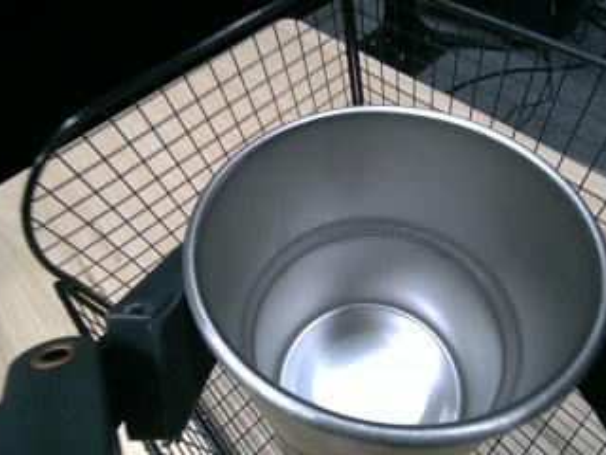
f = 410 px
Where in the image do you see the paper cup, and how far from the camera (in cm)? Can't see any paper cup.
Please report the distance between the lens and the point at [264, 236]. 10 cm.
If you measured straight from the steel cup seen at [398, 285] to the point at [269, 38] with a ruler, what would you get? 44 cm.
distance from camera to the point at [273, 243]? 10 cm.
